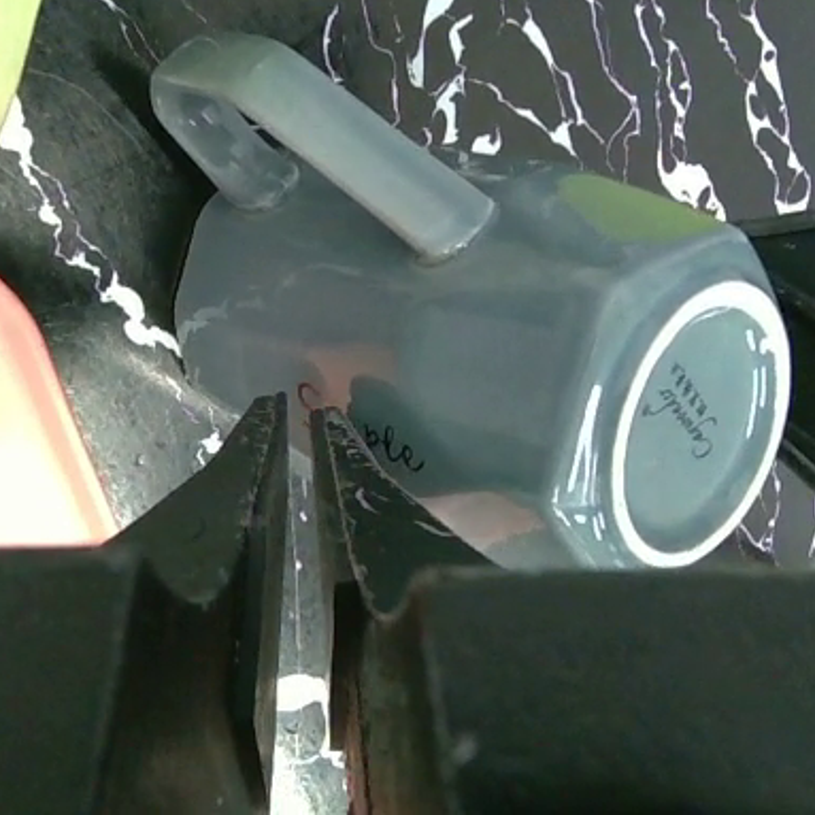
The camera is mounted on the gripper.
Q: If only the left half of the picture were kept, would the handle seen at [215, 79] be cropped out?
A: no
Q: If the handle gets towed away from the middle of the image, which side goes first, right or left?
A: left
